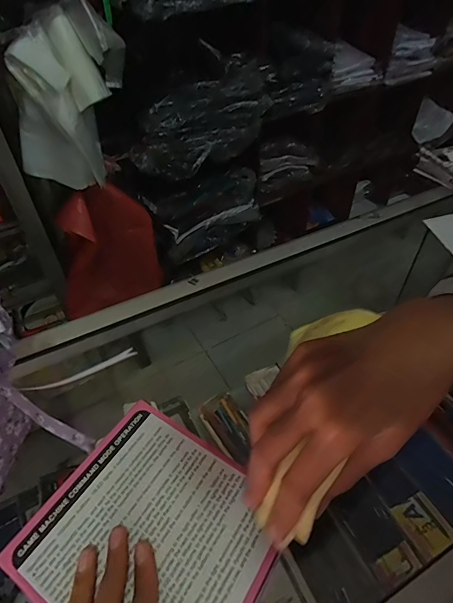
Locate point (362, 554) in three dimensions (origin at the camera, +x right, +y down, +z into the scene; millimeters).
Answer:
(158, 295, 460)

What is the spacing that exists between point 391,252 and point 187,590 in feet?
5.260

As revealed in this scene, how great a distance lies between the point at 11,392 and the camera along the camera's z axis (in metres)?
0.292

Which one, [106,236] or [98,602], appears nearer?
[98,602]

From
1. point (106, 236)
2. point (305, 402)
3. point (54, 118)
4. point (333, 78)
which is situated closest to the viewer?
point (305, 402)

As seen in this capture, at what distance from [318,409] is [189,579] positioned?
0.434ft

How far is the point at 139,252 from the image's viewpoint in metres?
1.089

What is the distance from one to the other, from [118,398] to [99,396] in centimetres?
7.3

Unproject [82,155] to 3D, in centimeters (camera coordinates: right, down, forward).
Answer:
(-30.4, -30.9, 81.6)

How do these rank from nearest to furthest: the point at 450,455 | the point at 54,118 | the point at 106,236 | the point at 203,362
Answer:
the point at 450,455 → the point at 54,118 → the point at 106,236 → the point at 203,362

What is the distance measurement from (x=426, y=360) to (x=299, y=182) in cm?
140.2

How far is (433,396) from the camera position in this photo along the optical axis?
0.684ft

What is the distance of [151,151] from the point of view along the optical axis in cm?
100.0

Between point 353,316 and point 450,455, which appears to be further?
point 450,455

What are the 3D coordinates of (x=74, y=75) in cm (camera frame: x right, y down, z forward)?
(-29.5, -44.2, 75.2)

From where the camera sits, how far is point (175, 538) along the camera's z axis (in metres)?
0.246

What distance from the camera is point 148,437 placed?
291 millimetres

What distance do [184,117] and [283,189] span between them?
677mm

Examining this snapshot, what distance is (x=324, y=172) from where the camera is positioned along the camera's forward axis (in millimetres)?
1470

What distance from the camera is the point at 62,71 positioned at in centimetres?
75.2

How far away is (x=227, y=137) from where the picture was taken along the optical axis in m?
1.076

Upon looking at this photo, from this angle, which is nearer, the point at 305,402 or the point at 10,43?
the point at 305,402

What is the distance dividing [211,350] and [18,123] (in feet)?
3.544
